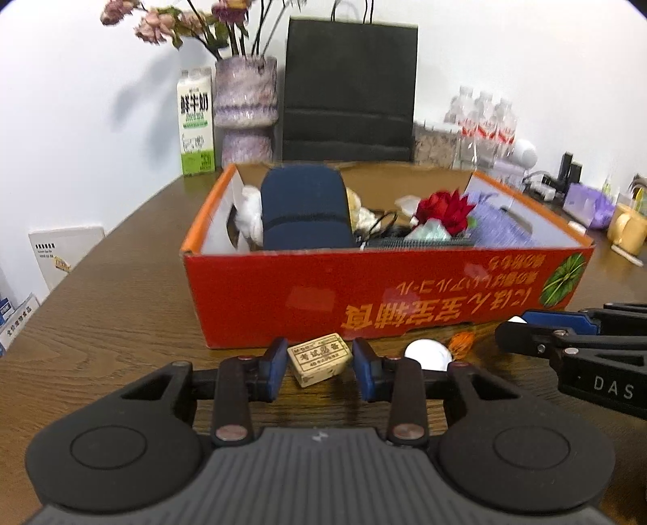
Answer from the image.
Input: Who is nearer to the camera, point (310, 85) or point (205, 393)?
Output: point (205, 393)
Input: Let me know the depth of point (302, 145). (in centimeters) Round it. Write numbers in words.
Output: fifty-five centimetres
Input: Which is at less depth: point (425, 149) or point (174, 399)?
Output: point (174, 399)
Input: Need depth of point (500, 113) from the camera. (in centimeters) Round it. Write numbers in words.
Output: fifty-nine centimetres
